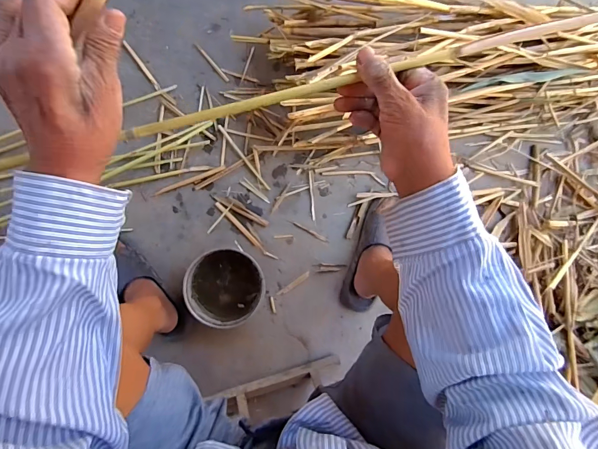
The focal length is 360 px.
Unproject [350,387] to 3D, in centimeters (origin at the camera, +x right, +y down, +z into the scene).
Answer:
(6.9, 22.0, 49.0)

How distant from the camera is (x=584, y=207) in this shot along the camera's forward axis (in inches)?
38.56

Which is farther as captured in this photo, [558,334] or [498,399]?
[558,334]

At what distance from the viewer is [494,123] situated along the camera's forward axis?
35.43 inches

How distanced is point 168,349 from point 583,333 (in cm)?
98.4

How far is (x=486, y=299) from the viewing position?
1.031 feet

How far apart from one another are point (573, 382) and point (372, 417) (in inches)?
27.86

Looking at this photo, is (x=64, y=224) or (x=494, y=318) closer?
(x=64, y=224)

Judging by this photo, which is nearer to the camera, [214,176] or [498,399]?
[498,399]

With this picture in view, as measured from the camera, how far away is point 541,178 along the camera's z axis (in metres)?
0.961

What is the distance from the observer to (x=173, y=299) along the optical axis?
2.588ft

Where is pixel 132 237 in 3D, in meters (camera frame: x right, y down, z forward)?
(-0.369, 0.028, 0.802)

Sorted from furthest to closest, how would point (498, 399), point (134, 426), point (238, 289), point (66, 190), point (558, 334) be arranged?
point (558, 334), point (238, 289), point (134, 426), point (498, 399), point (66, 190)

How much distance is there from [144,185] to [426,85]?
65.8cm

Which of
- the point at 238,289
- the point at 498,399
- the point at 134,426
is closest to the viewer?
the point at 498,399

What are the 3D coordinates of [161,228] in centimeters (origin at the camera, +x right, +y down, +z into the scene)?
(-30.9, 0.9, 81.2)

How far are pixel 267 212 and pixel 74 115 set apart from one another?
0.589m

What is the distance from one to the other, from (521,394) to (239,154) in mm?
676

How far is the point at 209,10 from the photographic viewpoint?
0.796 meters

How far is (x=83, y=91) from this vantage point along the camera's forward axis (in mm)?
256

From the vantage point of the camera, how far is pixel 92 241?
0.923 ft

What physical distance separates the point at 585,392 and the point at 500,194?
509mm

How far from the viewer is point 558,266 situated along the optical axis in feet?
2.990
